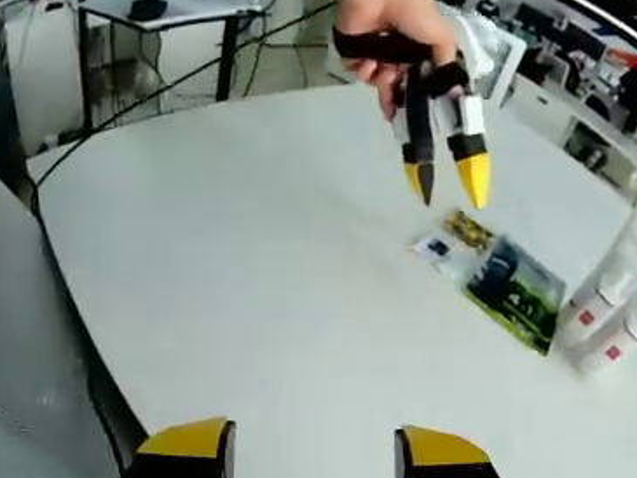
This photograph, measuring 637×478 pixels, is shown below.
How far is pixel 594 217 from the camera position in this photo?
24.45 inches

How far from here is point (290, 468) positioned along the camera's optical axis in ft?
0.656

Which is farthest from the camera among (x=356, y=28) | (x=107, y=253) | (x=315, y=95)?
(x=315, y=95)

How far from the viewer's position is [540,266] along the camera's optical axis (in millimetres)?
421

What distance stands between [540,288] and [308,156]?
33.5 centimetres

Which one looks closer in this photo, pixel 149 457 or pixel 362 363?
pixel 149 457

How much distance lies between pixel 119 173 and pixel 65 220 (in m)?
0.091

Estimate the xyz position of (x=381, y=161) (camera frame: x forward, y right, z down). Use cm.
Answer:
(51.2, 8.9, -11.0)

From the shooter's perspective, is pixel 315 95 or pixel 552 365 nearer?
pixel 552 365

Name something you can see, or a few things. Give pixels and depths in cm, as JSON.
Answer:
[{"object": "white tubes", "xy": [602, 295], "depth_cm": 27.9}, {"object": "green-edged pouch", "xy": [513, 290], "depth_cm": 36.7}]

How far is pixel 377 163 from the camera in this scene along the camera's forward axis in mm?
503

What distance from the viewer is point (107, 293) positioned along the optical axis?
257 mm

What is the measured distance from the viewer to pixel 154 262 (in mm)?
293

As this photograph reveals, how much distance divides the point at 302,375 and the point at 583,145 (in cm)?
420.2

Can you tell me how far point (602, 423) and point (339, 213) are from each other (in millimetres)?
374

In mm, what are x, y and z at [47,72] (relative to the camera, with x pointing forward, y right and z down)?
(1202, -1199, -769)

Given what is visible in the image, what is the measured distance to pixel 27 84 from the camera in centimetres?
116.7

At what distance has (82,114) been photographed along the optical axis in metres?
1.434
